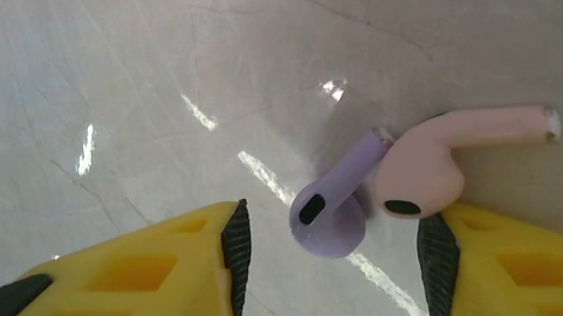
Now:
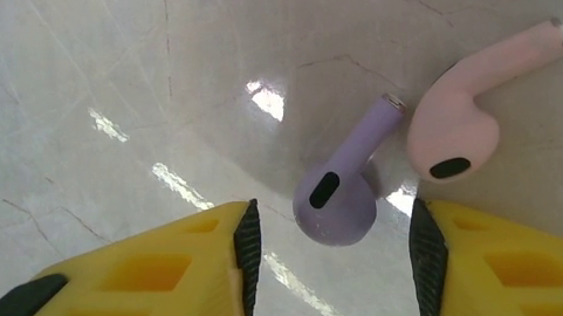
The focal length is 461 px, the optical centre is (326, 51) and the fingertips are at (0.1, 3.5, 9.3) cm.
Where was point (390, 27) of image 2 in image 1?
[377, 57]
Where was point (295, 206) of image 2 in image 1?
[290, 217]
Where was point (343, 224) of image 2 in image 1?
[331, 239]
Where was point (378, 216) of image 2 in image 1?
[366, 234]
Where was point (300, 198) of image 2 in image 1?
[293, 211]
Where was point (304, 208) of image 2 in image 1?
[296, 222]
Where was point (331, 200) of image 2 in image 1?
[318, 219]
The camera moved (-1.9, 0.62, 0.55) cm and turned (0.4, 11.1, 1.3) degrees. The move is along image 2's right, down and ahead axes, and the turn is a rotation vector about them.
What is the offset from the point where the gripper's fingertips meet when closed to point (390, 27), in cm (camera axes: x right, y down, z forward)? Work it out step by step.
In image 1: (377, 57)
Lens distortion: small
With the camera's turn undone = (377, 57) rotated by (-0.4, -11.1, -1.3) degrees = (288, 60)
Shift in x = 288 - 390 = -102 px
Pixels from centre = 288 - 326 = -38 px
Depth = (focal length * move right - pixels from centre * move ahead) / shift = (461 * (-1.9) - (-38) * 0.55) / (-102) = (-875.9 - (-20.9)) / (-102) = -855 / (-102) = 8.4 cm
Right of the camera = (x - centre x) * depth / focal length = (390 - 326) * 8.4 / 461 = 1.2 cm
Down from the camera = (y - centre y) * depth / focal length = (27 - 51) * 8.4 / 461 = -0.4 cm
From the fingertips = (right, down, depth) - fingertips = (1.2, -0.4, 8.4) - (0.1, 3.5, 9.3) = (1.1, -3.9, -0.9) cm
If I closed now, would that point be between the fingertips? no
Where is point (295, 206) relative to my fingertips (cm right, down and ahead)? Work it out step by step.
In image 1: (290, 217)
Lens distortion: small
With the camera's turn undone = (290, 217) rotated by (-0.4, -11.1, -1.3) degrees = (201, 228)
Shift in x = 201 - 295 = -94 px
Pixels from centre = 201 - 326 = -125 px
Depth = (focal length * move right - pixels from centre * move ahead) / shift = (461 * (-1.9) - (-125) * 0.55) / (-94) = (-875.9 - (-68.75)) / (-94) = -807.15 / (-94) = 8.6 cm
Right of the camera = (x - centre x) * depth / focal length = (295 - 326) * 8.6 / 461 = -0.6 cm
Down from the camera = (y - centre y) * depth / focal length = (206 - 51) * 8.6 / 461 = 2.9 cm
From the fingertips = (right, down, depth) - fingertips = (-0.6, 2.9, 8.6) - (0.1, 3.5, 9.3) = (-0.7, -0.6, -0.7) cm
If I closed now, would that point be between the fingertips? yes
